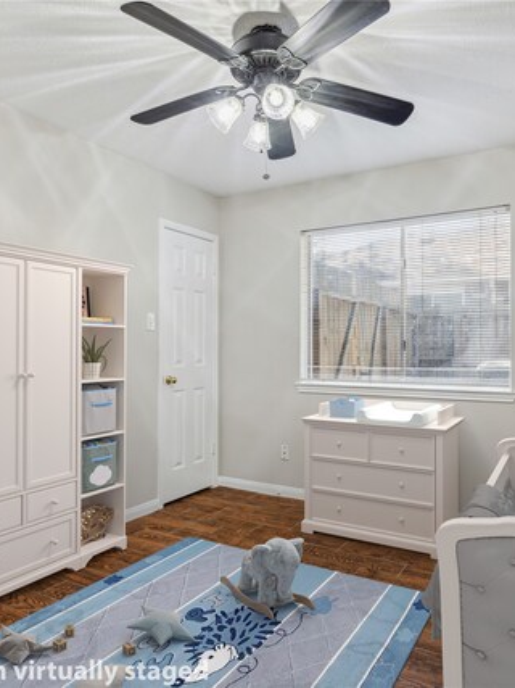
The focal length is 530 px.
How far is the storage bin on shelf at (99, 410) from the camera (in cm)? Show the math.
Edge pixels: (99, 385), (99, 434)
True size ≈ 27.4 cm
Apparent size = 434 - 385 = 49 px
Depth = focal length * true size / apparent size = 530 * 27.4 / 49 = 296.4 cm
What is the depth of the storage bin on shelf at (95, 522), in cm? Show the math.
Edge pixels: (94, 504), (94, 541)
True size ≈ 21.6 cm
Apparent size = 541 - 504 = 37 px
Depth = focal length * true size / apparent size = 530 * 21.6 / 37 = 309.4 cm
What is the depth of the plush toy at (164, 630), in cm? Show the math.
Edge pixels: (127, 626), (194, 637)
True size ≈ 27.5 cm
Apparent size = sqrt((194 - 127)^2 + (637 - 626)^2) = 68 px
Depth = focal length * true size / apparent size = 530 * 27.5 / 68 = 214.3 cm
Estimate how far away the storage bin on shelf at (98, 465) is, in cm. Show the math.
Edge pixels: (100, 438), (100, 489)
True size ≈ 28.8 cm
Apparent size = 489 - 438 = 51 px
Depth = focal length * true size / apparent size = 530 * 28.8 / 51 = 299.3 cm
